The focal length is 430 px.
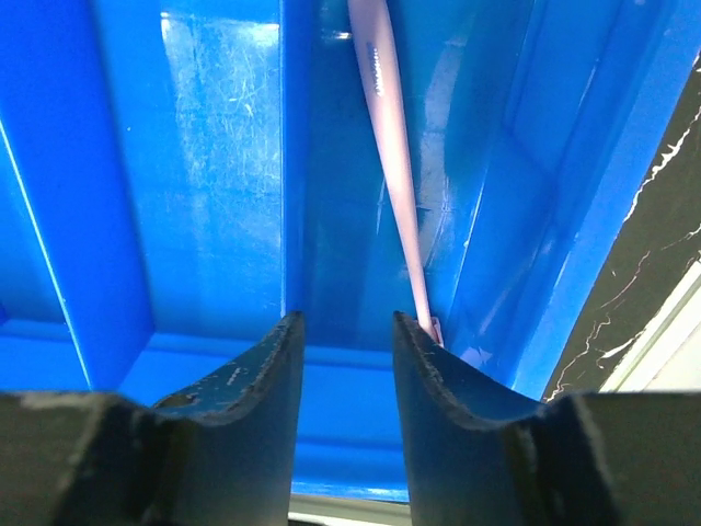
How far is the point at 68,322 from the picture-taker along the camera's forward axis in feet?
0.542

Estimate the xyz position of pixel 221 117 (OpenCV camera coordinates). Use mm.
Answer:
(-56, -63, 178)

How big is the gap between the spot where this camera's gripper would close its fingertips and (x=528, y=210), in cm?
7.5

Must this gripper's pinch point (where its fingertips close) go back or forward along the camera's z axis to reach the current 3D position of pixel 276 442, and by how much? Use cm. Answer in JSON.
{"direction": "back", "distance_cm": 5.8}

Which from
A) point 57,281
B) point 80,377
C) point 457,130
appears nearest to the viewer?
point 57,281

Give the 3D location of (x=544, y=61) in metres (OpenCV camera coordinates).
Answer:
(0.065, -0.070, 0.145)

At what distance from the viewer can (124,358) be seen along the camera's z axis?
209mm

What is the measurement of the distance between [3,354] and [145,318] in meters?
0.072

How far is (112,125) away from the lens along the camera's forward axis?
176 mm

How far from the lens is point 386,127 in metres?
0.171

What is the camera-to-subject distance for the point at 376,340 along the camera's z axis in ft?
0.796

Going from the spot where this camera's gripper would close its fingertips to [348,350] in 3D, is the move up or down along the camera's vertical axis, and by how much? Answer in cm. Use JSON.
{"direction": "down", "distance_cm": 2.8}

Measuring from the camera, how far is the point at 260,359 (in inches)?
3.86

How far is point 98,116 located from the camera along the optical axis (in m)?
0.166

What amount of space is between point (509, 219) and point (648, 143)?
2.57 inches

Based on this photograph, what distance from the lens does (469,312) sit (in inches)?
7.91

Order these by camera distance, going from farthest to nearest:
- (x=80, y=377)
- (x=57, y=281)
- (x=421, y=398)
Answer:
(x=80, y=377), (x=57, y=281), (x=421, y=398)

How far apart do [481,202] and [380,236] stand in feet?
0.161

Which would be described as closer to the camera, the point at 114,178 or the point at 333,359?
the point at 114,178

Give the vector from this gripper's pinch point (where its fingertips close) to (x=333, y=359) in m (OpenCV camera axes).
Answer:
(-0.010, 0.033, 0.093)

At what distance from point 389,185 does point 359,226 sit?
0.086 feet

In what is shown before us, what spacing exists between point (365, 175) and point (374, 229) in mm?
27

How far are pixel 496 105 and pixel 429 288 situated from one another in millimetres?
94

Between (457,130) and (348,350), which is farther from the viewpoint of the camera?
(348,350)

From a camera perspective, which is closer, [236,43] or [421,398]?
[421,398]

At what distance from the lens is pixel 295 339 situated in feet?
0.395

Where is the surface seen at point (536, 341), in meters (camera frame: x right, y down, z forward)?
(0.059, 0.024, 0.140)
